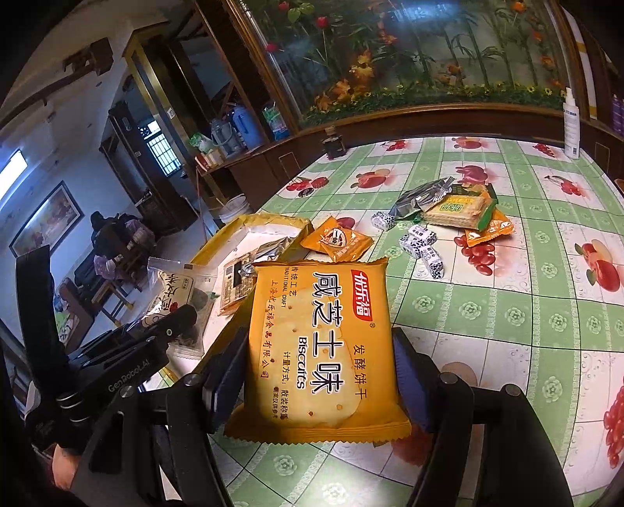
The distance from the camera to the orange biscuit pack @ (319, 335) is 10 cm.
The difference in camera distance, the surface at (432, 100) minus the surface at (401, 367), is 82 cm.
Between the surface at (333, 393) and the tray @ (218, 242), the greater distance from the camera belongs to the tray @ (218, 242).
